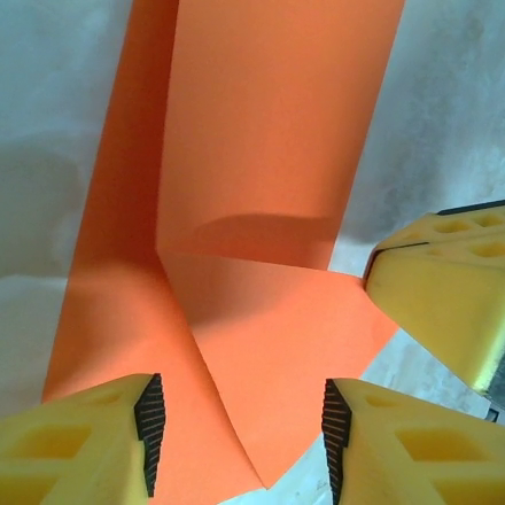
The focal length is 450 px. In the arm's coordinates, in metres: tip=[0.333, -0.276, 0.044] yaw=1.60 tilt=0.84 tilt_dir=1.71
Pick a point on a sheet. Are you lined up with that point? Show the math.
Sheet: pixel (271, 149)
Spot straight below the gripper: (156, 341)
Error right in the image ≈ 0.040 m
Error up in the image ≈ 0.042 m
Image right, in the arm's axes = (cos(yaw), sin(yaw)) = (cos(1.60), sin(1.60)) = (-0.029, 1.000)
Image up, in the arm's axes = (-sin(yaw), cos(yaw)) = (-1.000, -0.029)
Move = error right × image right + error up × image up = 0.040 × (-0.029, 1.000) + 0.042 × (-1.000, -0.029) = (-0.043, 0.039) m
New position = tip + move = (0.333, -0.276) + (-0.043, 0.039) = (0.290, -0.237) m
Distance to move = √((-0.043)² + 0.039²) = 0.058 m
Lined up (within 0.02 m)? 0.058 ≥ 0.02, so no
